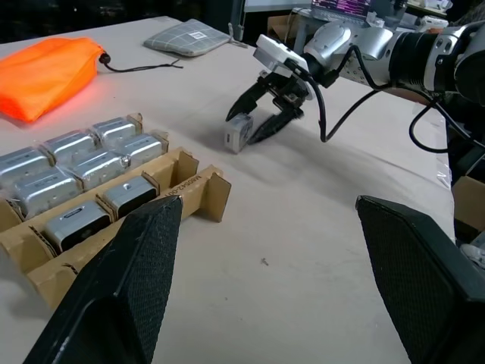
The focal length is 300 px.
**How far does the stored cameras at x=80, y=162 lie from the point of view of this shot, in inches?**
10.3in

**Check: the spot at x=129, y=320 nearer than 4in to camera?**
Yes

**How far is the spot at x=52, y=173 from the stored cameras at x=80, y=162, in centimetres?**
2.5cm

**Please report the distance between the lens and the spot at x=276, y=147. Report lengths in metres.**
0.422m

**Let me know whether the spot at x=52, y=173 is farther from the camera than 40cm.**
No

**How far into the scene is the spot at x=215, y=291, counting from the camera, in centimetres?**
24.3cm

